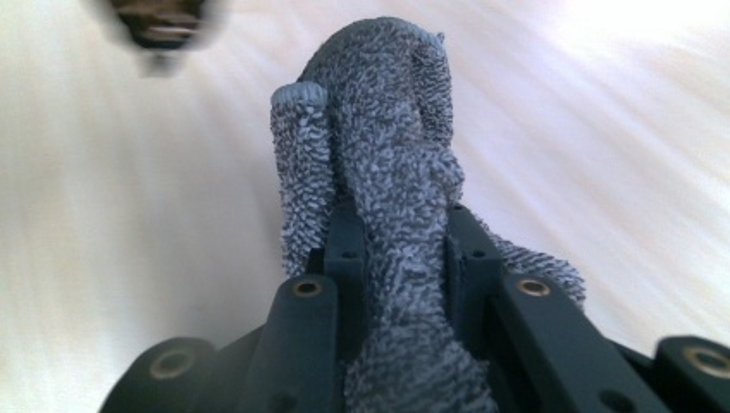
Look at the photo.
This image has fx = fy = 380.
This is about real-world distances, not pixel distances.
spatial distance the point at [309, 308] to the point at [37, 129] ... 24.3 centimetres
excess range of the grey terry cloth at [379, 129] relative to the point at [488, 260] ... 2.1 centimetres
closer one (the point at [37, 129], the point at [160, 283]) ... the point at [160, 283]
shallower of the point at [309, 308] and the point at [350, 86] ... the point at [309, 308]
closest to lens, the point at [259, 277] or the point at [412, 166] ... the point at [412, 166]
